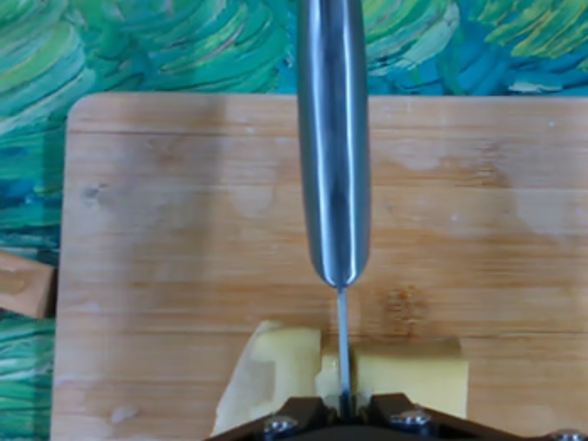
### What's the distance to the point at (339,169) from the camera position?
Close to 171 millimeters.

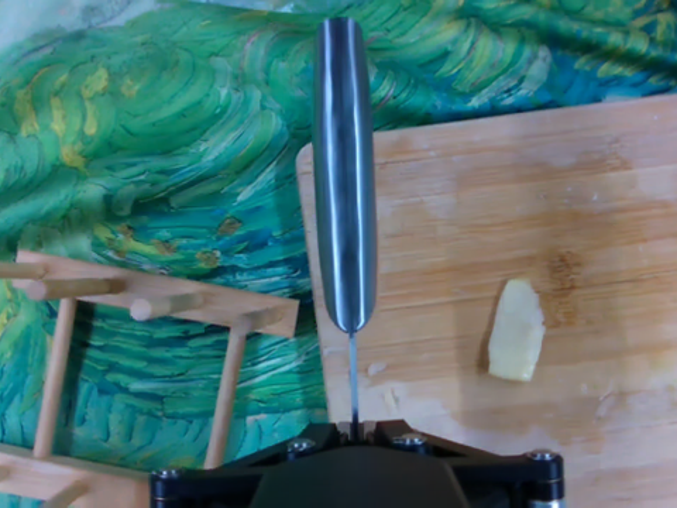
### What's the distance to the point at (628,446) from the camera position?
Close to 355 millimeters.

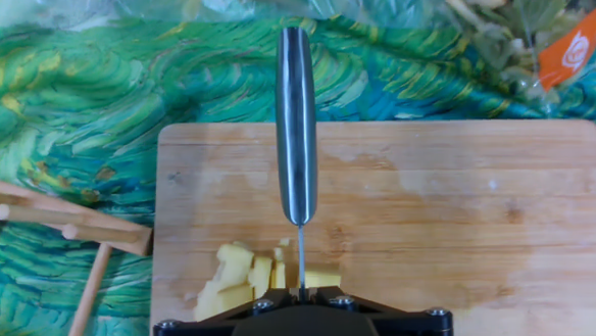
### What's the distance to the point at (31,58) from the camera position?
Close to 375 millimeters.

